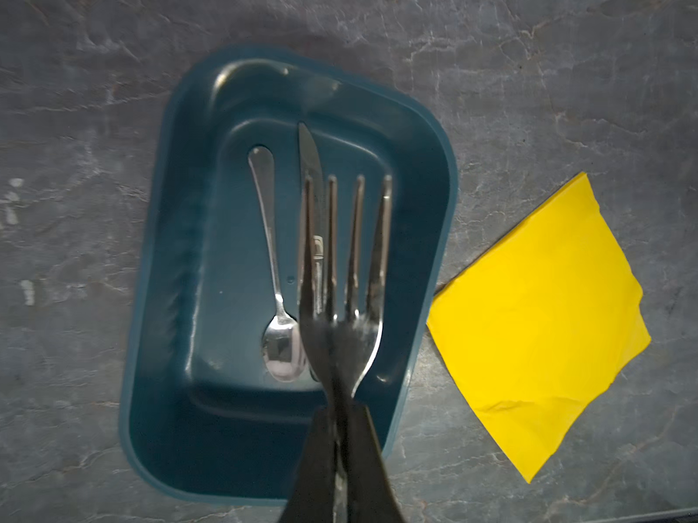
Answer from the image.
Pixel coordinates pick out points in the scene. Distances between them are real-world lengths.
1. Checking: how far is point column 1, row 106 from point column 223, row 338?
distance from point column 1, row 106 to point column 223, row 338 is roughly 19.8 centimetres
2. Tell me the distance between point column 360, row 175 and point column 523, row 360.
Point column 360, row 175 and point column 523, row 360 sit about 22.9 centimetres from each other.
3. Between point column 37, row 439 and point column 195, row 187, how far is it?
The distance separating point column 195, row 187 and point column 37, row 439 is roughly 21.5 centimetres.
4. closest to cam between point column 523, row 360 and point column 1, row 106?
In the depth comparison of point column 523, row 360 and point column 1, row 106, the closer one is point column 1, row 106.
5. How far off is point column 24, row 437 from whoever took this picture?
The range from the camera to point column 24, row 437 is 20.6 centimetres.
